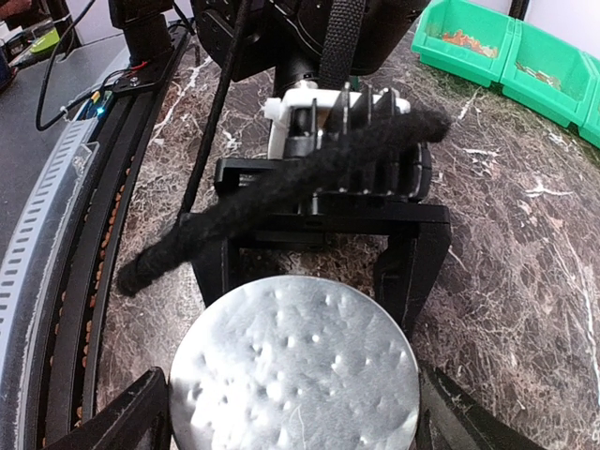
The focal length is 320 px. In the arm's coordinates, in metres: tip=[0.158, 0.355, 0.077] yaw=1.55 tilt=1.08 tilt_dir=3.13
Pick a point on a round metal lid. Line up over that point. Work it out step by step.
Round metal lid: pixel (294, 361)
Spot straight below the gripper: (292, 388)
Offset right in the picture ≈ 0.001 m
Offset up in the picture ≈ 0.008 m
Picture right, in the arm's axes = (cos(yaw), sin(yaw)) = (cos(1.55), sin(1.55)) = (0.021, 1.000)
Picture up, in the arm's axes = (-sin(yaw), cos(yaw)) = (-1.000, 0.021)
Move = offset right * picture right + offset up * picture up = 0.001 * (0.021, 1.000) + 0.008 * (-1.000, 0.021) = (-0.008, 0.001) m
Goal = tip + move = (0.158, 0.355) + (-0.008, 0.001) = (0.150, 0.356) m
Distance to move = sqrt((-0.008)^2 + 0.001^2) = 0.008 m
Lined up before the move (within 0.02 m)? 0.008 < 0.02, so yes
